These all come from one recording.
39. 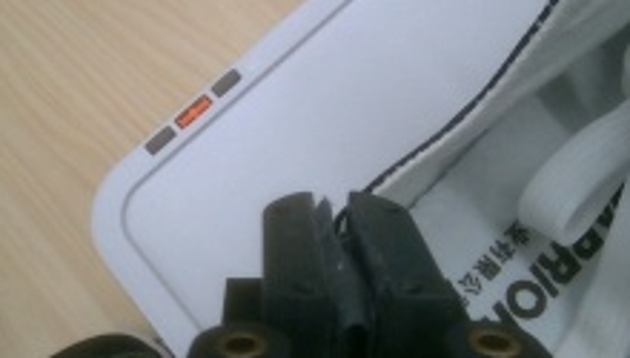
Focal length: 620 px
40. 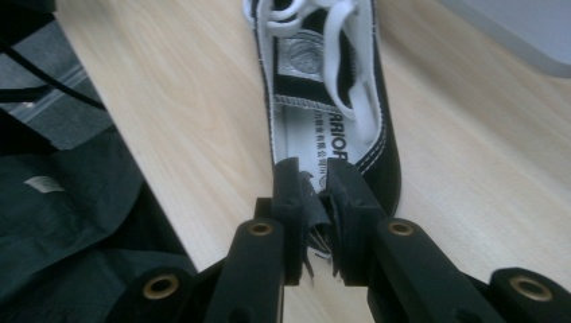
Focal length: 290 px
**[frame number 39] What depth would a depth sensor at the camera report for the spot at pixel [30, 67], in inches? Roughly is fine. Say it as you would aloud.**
sixteen inches

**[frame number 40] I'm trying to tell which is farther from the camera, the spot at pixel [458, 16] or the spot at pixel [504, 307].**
the spot at pixel [458, 16]

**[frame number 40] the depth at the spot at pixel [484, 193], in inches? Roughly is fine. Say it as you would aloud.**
seven inches

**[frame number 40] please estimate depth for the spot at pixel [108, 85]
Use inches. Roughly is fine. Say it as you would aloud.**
ten inches

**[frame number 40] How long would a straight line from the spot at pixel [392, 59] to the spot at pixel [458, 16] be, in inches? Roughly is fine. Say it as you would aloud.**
two inches

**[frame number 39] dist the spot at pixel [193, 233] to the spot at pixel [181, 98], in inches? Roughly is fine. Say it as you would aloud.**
eight inches

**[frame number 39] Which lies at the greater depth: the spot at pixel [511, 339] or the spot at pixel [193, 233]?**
the spot at pixel [193, 233]

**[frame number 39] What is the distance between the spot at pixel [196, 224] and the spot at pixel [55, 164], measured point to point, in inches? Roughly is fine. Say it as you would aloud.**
nine inches

